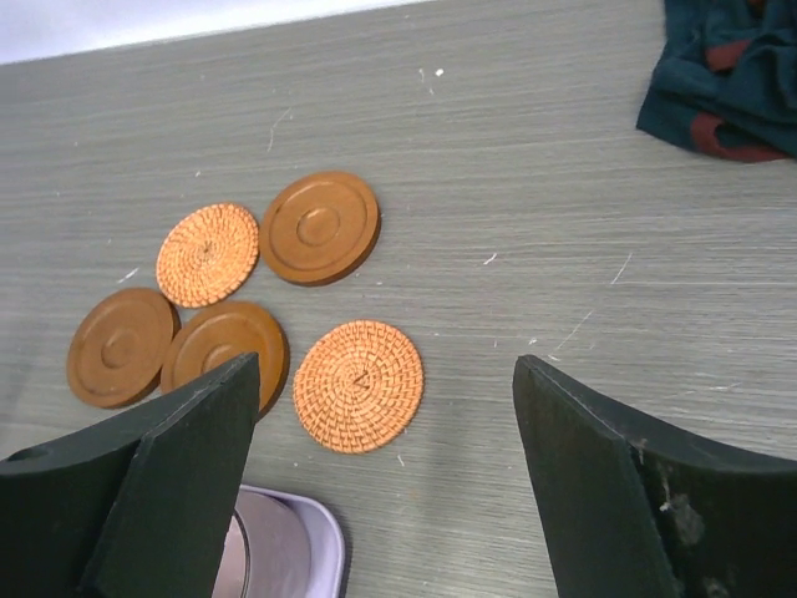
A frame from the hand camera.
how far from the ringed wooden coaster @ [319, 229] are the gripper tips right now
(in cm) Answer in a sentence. I estimate 28.9 cm.
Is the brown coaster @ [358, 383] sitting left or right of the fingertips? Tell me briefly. Hmm, left.
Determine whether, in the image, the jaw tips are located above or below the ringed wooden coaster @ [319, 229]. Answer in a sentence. The jaw tips appear below the ringed wooden coaster @ [319, 229] in the image.
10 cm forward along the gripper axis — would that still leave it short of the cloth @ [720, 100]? Yes
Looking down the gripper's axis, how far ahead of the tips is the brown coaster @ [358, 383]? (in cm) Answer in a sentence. I'd say 10.2 cm.
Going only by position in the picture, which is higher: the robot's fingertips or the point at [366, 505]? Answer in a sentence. The robot's fingertips are higher in the picture.
